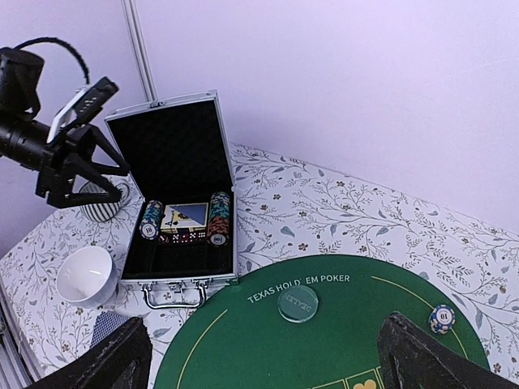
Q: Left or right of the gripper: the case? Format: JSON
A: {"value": "left"}
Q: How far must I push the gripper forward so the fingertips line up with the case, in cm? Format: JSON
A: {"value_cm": 41.0}
